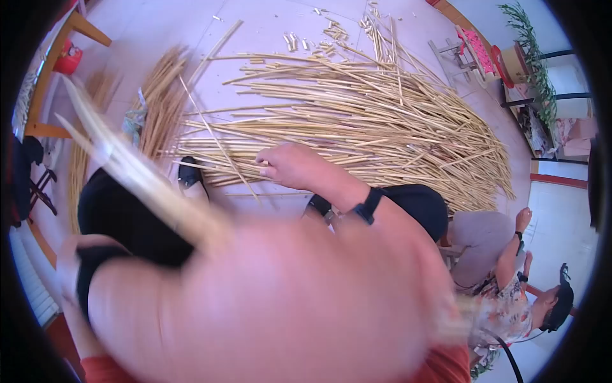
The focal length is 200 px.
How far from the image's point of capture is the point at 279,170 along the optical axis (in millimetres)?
311

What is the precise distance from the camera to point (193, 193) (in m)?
0.548

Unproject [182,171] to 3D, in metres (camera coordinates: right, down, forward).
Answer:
(-0.392, -0.038, 0.539)

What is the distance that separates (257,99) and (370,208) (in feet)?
1.639

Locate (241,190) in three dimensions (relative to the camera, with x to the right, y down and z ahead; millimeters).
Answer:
(-199, 22, 595)

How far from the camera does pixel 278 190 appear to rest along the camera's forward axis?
0.632 m

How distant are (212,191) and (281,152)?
1.293ft

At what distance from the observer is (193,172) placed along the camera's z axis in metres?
0.549

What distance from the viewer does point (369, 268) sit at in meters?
0.359

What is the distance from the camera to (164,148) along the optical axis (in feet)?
1.719

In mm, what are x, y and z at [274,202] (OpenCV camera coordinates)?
(-103, 64, 640)

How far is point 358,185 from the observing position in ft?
0.937

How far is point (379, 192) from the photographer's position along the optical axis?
11.15 inches

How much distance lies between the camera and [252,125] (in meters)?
0.583
